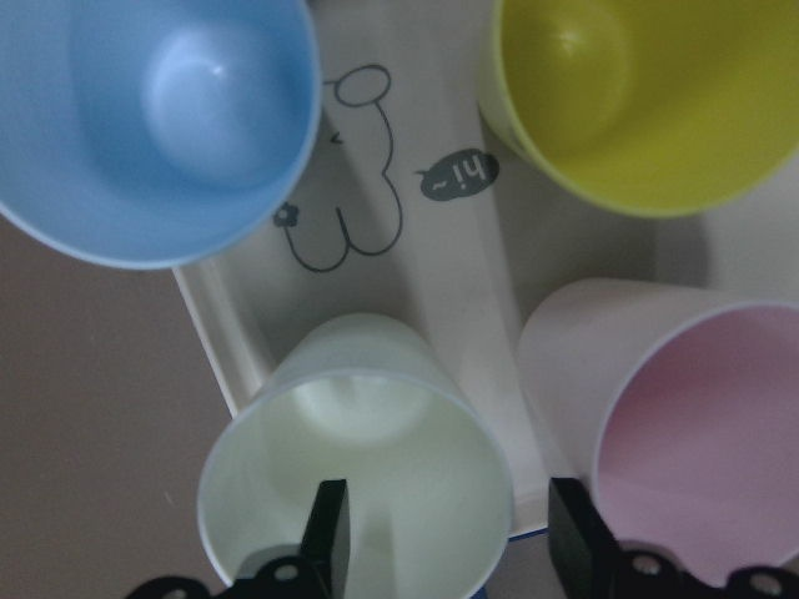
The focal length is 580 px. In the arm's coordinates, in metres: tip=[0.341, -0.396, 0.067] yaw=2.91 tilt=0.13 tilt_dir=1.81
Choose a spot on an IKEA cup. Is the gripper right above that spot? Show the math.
IKEA cup: pixel (362, 408)
Spot straight below the gripper: (431, 434)
Offset right in the image: about -0.024 m
Offset up in the image: about 0.003 m
Image right, in the arm's axes = (cos(yaw), sin(yaw)) = (cos(2.91), sin(2.91)) = (-0.973, 0.230)
Image up, in the arm's axes = (-sin(yaw), cos(yaw)) = (-0.230, -0.973)
Move = offset right * image right + offset up * image up = -0.024 * (-0.973, 0.230) + 0.003 * (-0.230, -0.973) = (0.023, -0.008) m
Target = tip + move = (0.341, -0.396) + (0.023, -0.008) = (0.364, -0.404) m
Length of the move = sqrt(0.023^2 + (-0.008)^2) = 0.024 m
Lined up (within 0.02 m)? 0.024 >= 0.02, so no
